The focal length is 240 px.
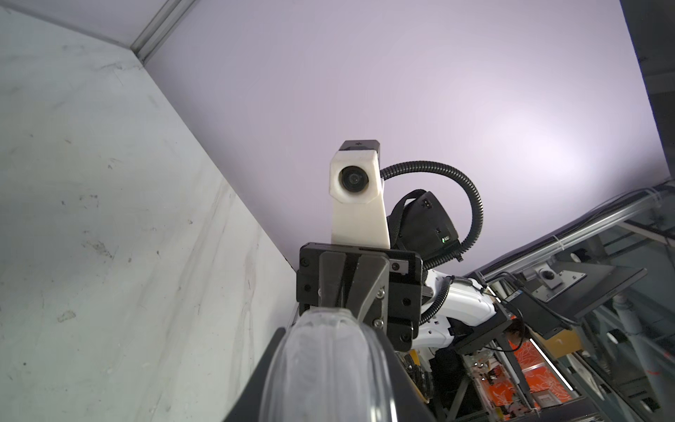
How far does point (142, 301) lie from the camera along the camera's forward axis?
32.6 centimetres

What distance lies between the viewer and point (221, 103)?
2.131 ft

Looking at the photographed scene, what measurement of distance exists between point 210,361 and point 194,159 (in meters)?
0.419

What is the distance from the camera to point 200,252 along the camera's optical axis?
1.469 feet

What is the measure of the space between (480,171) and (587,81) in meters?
0.281

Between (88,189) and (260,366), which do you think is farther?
(88,189)

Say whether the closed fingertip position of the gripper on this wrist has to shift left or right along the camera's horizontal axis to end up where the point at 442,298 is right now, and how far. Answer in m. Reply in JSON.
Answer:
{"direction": "right", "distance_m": 0.164}

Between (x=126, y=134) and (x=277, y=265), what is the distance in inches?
16.21

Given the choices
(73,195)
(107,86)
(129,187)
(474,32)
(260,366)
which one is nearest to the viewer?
(260,366)

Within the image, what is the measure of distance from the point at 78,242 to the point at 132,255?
0.061m

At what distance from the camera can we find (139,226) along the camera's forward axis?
375mm

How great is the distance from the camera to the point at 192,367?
33.7cm

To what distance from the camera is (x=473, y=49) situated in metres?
0.554

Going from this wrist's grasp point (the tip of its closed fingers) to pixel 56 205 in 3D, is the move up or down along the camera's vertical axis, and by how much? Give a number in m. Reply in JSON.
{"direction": "up", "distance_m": 0.053}

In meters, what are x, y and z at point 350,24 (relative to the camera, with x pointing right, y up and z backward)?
(0.045, 0.410, -0.565)

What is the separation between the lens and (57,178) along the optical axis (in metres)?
0.315

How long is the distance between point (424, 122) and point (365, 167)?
0.529 m

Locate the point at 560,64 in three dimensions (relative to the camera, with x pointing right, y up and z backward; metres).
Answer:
(0.526, 0.310, -0.545)

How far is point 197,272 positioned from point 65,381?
19.8cm

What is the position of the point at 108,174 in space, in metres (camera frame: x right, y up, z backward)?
(-0.354, 0.050, -0.376)

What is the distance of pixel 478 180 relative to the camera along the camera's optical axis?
644 mm

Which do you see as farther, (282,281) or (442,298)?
(282,281)

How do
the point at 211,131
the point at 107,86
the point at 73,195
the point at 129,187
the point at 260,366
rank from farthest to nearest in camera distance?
the point at 211,131
the point at 107,86
the point at 129,187
the point at 73,195
the point at 260,366

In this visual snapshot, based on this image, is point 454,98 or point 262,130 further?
point 262,130

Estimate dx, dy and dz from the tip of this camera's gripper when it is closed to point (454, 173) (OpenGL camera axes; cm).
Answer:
(10.0, 7.7, -9.9)

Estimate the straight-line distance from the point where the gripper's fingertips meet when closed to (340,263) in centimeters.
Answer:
7.7

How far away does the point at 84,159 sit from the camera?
355 millimetres
